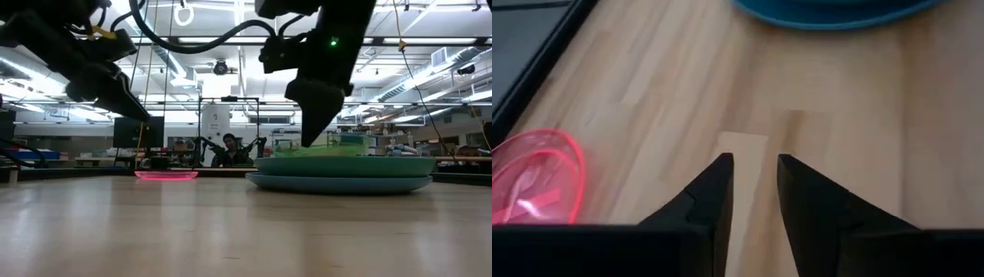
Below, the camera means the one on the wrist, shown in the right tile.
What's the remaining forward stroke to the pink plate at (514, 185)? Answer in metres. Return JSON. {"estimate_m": 0.151}
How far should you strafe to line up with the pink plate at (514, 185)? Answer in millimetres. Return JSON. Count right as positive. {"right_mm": -223}
